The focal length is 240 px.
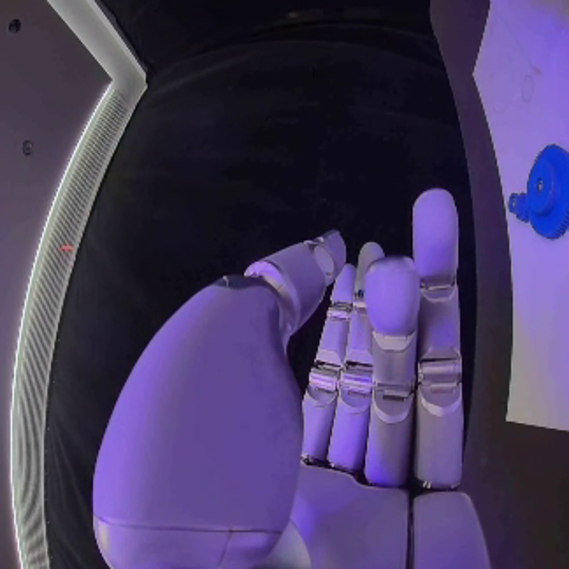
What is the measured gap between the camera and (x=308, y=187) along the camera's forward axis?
0.73 metres

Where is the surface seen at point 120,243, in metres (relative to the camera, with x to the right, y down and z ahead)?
(-0.732, -0.170, 0.928)

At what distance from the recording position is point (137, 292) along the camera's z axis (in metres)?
0.83

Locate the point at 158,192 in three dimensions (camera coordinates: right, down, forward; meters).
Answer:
(-0.529, -0.328, 0.923)

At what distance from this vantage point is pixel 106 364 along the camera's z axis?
0.81 m

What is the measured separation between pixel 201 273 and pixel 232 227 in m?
0.16

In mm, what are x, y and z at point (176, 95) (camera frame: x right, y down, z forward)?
(-559, -820, 1072)

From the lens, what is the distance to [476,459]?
20.1cm

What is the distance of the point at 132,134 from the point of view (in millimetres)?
1119

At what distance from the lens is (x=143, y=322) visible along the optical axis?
798 mm

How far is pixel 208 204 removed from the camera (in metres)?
0.83

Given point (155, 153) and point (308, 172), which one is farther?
point (155, 153)

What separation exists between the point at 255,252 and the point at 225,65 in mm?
873

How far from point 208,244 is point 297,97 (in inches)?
22.16

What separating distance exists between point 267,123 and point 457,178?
0.66 m

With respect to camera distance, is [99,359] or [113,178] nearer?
[99,359]

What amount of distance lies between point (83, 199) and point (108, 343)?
0.72 meters

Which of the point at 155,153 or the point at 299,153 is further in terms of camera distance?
the point at 155,153

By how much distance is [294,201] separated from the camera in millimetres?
734

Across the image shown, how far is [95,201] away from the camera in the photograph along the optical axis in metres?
1.08

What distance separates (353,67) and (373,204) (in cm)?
53.0
